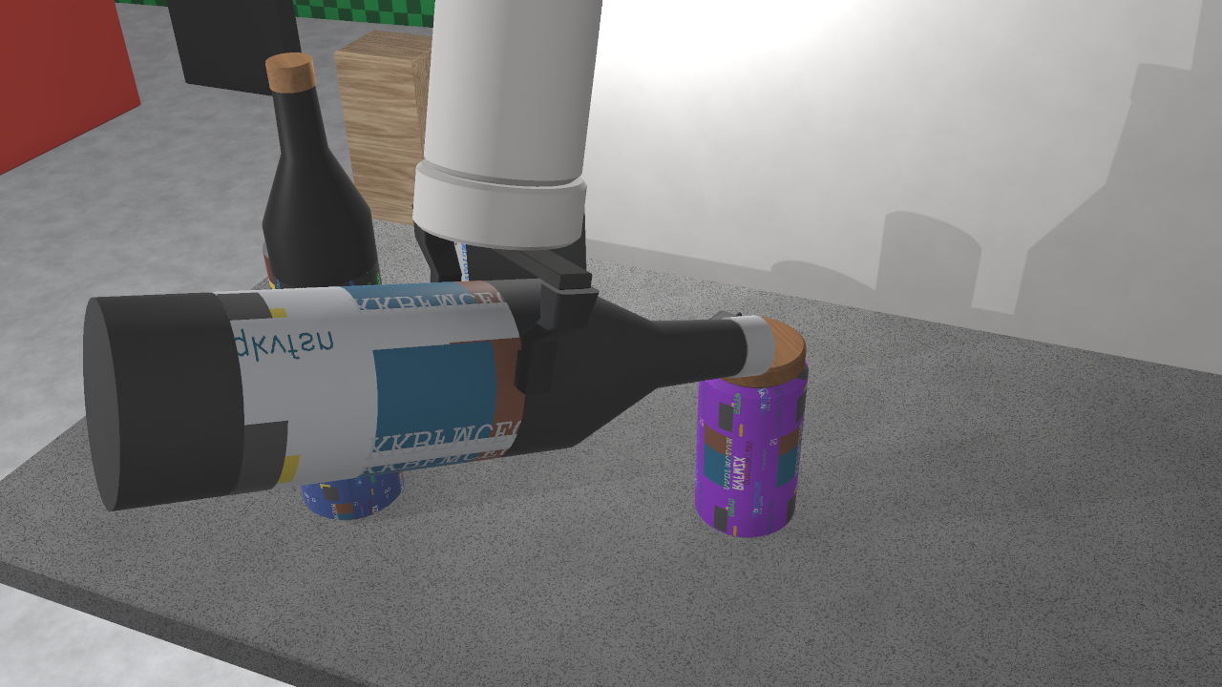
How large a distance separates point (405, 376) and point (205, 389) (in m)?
0.072

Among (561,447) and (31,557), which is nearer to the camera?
(561,447)

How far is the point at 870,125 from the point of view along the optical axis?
3.927ft

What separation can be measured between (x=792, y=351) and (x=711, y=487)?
4.52 inches

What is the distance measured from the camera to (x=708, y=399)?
72.8 centimetres

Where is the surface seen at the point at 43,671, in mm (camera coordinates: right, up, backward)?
(-770, -445, -1512)

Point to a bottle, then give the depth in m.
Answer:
[362,382], 0.407 m

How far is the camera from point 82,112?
3066 millimetres

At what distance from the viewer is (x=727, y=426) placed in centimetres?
72.5

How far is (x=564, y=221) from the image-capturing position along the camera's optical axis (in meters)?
0.434

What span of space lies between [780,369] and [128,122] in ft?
9.610

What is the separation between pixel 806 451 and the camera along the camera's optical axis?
0.858 metres

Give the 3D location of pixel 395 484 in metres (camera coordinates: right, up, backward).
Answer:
(-0.156, -0.102, -0.807)

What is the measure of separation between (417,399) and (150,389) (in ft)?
0.310

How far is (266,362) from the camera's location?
39.0 cm

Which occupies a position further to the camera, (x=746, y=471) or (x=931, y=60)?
(x=931, y=60)

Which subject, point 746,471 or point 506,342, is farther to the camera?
point 746,471

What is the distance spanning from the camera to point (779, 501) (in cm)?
76.1
